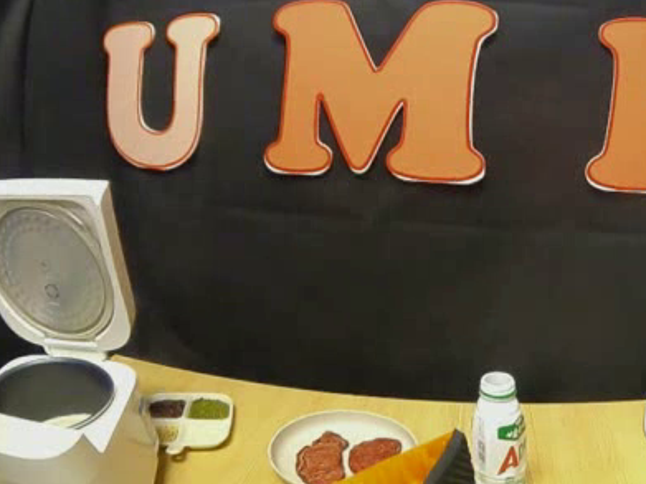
the plate at <342, 453> depth value: 0.651 meters.
range to the surface at <379, 177>: 0.782 meters.
which farther the surface at <476, 106> or the surface at <420, 329>: The surface at <420, 329>.
the small divided dish depth: 0.764 meters.
